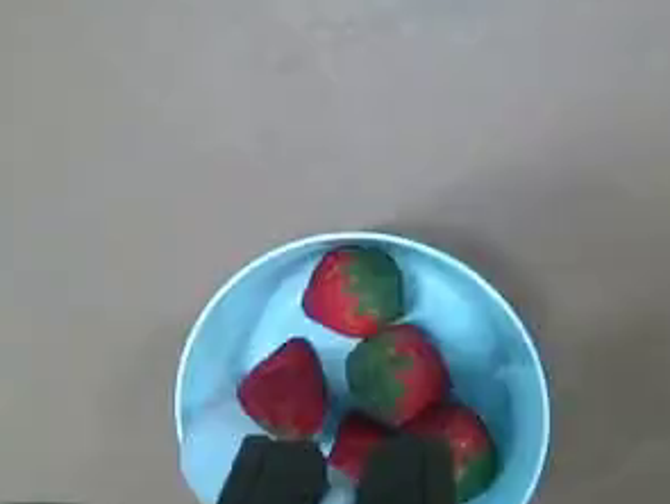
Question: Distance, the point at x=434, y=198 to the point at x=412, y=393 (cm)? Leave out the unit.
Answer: 7.1

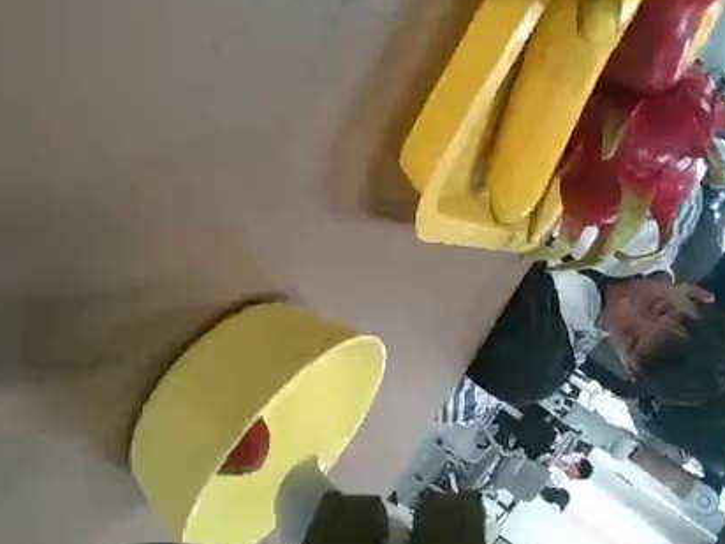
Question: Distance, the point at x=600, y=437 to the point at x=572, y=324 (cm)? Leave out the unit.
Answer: 111.6

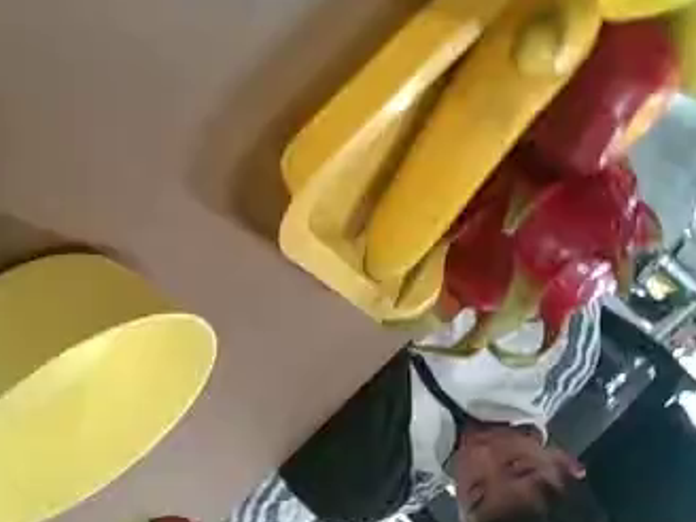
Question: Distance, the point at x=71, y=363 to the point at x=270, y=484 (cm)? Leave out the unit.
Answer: 82.6

